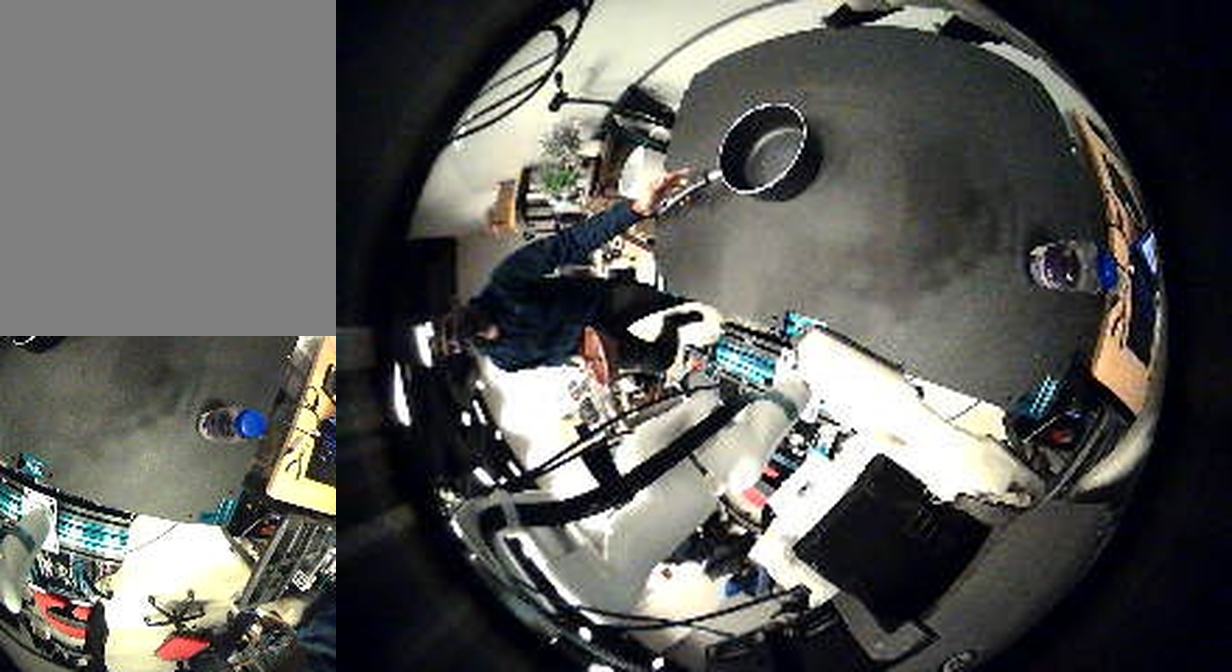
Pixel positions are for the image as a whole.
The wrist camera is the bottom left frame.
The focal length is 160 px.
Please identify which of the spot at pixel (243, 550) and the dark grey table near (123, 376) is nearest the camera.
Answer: dark grey table near (123, 376)
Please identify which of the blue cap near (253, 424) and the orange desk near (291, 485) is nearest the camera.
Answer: blue cap
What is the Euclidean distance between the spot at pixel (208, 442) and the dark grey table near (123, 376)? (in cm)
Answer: 25.1
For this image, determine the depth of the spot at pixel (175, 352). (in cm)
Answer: 29.3
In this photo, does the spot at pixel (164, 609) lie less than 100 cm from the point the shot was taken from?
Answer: nope
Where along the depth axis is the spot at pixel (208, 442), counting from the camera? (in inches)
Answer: 14.9
